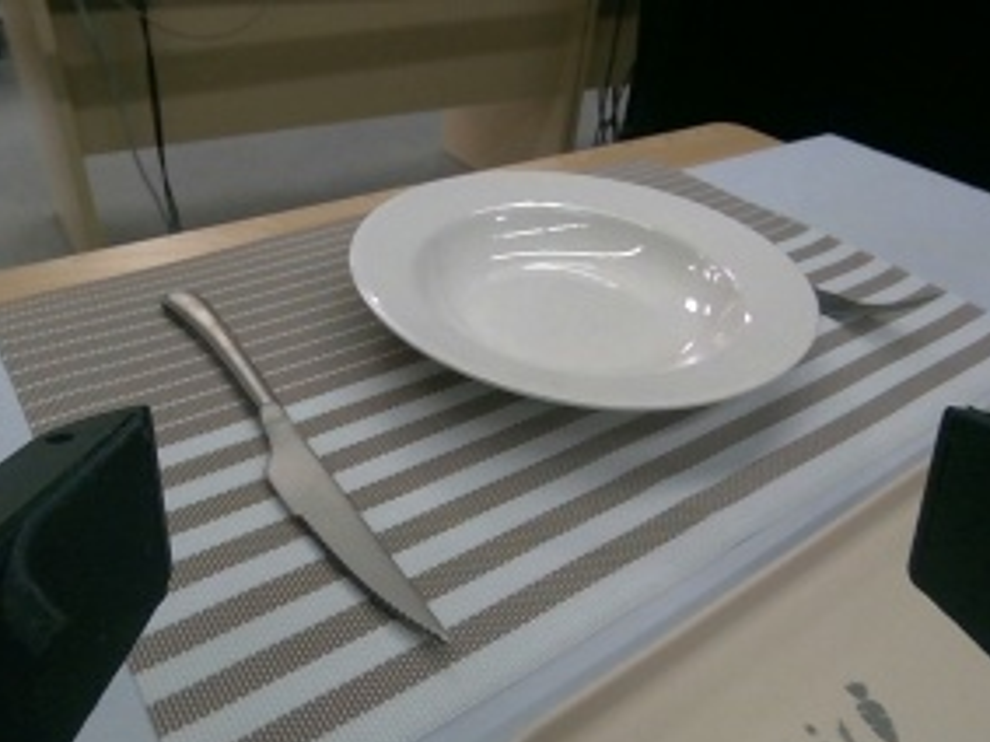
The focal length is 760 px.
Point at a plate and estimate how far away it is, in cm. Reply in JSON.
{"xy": [578, 288], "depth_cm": 39.4}
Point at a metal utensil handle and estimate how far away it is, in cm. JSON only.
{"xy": [187, 306], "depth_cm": 35.6}
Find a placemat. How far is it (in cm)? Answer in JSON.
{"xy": [547, 509], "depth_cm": 27.8}
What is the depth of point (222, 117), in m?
1.43
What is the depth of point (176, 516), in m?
0.26
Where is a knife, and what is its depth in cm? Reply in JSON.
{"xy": [302, 481], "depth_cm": 27.7}
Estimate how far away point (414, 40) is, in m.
1.60
